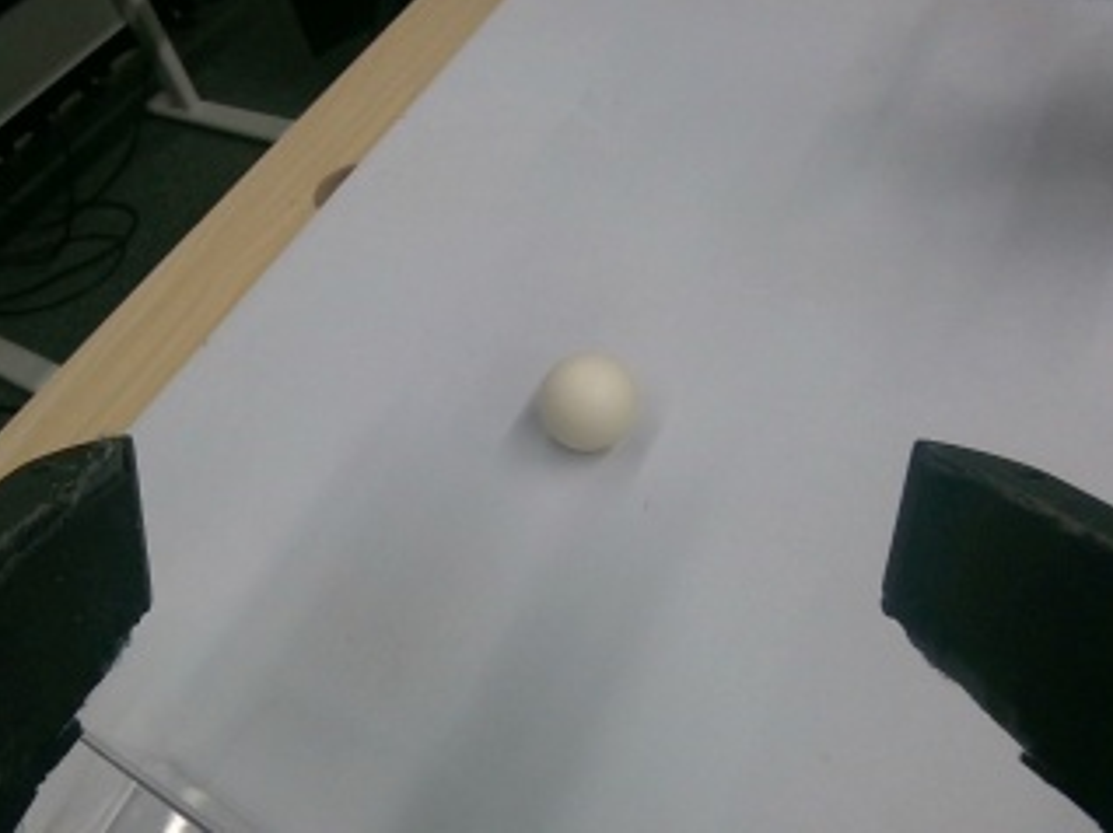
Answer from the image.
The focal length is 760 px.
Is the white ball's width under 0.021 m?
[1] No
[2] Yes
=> [1]
